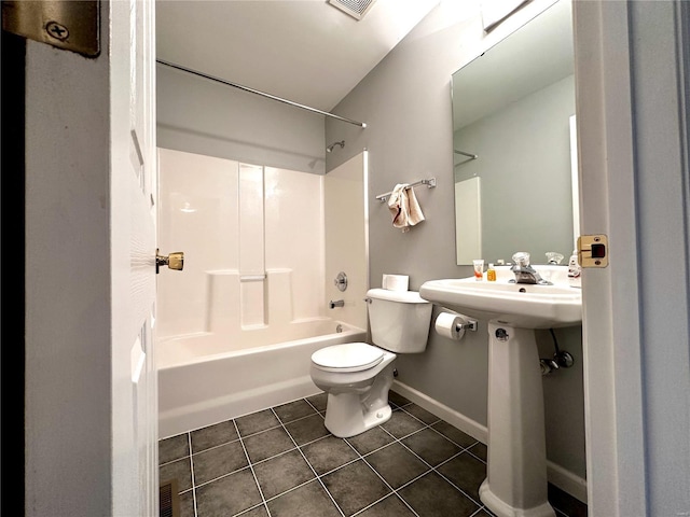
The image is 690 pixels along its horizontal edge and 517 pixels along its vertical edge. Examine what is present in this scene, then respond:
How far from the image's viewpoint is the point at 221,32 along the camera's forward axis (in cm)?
163

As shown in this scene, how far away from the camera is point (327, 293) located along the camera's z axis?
256 centimetres

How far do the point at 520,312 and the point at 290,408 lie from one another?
1461 millimetres

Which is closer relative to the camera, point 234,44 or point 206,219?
point 234,44

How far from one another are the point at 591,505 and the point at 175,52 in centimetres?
274

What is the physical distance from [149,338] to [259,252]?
68.0 inches

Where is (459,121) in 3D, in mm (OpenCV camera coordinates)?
(599, -717, 1395)

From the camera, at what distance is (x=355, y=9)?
1.49 m

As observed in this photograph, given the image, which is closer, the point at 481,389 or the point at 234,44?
the point at 481,389

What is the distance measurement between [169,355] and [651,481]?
7.30ft

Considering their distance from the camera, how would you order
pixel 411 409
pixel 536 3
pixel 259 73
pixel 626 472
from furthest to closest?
pixel 259 73 > pixel 411 409 > pixel 536 3 > pixel 626 472

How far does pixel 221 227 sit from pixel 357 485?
6.14ft

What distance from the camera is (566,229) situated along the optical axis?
3.41 ft

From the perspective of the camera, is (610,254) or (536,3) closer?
(610,254)

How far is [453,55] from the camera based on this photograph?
4.69 ft

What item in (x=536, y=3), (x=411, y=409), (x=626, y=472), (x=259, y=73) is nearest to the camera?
(x=626, y=472)

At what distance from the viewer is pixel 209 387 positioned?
1519mm

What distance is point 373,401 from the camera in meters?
1.56

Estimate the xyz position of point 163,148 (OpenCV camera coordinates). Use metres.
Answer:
(-1.30, -0.79, 1.92)

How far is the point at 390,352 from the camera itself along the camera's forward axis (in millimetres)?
1646

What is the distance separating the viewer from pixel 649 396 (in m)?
0.42

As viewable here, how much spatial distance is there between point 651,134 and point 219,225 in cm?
225

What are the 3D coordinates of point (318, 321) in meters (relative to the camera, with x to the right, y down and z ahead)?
(-0.25, 0.59, 2.49)
